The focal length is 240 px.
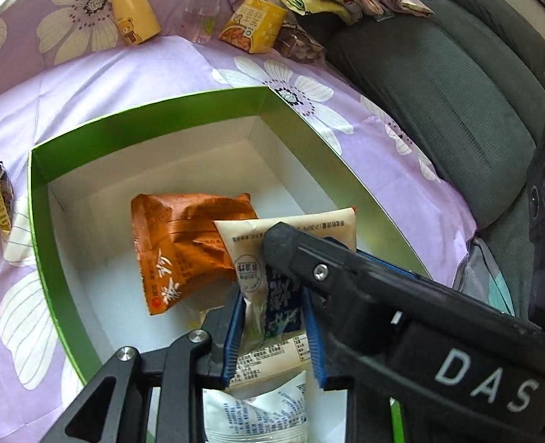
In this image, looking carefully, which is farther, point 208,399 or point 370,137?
point 370,137

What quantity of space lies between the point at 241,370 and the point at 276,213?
0.443ft

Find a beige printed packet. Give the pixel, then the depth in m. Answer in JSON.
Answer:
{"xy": [264, 359], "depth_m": 0.136}

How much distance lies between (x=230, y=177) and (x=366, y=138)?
28.3cm

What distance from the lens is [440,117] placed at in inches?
17.29

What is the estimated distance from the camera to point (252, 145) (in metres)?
0.248

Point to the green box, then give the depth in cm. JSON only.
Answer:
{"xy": [149, 109], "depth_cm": 14.2}

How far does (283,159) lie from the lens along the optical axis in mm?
222

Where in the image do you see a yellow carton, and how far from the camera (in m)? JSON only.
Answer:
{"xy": [254, 24], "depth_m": 0.346}

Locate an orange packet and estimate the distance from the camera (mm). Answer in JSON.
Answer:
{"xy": [181, 240], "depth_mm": 136}

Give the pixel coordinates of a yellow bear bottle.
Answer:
(133, 13)

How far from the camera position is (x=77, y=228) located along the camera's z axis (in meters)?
0.145

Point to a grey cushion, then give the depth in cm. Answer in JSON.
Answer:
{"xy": [454, 89], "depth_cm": 40.9}

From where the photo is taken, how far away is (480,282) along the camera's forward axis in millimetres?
393

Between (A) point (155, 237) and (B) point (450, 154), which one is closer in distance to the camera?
(A) point (155, 237)

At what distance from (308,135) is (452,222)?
1.244ft

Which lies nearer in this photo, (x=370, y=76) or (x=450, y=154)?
(x=450, y=154)

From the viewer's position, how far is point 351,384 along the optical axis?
5.5 centimetres

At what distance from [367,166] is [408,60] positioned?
40.3 cm

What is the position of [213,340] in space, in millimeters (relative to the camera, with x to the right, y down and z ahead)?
(-21, 41, 76)

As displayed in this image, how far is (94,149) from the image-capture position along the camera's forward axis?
5.18 inches

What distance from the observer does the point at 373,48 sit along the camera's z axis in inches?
19.14

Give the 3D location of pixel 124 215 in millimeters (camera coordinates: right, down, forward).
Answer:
(-116, -6, 166)
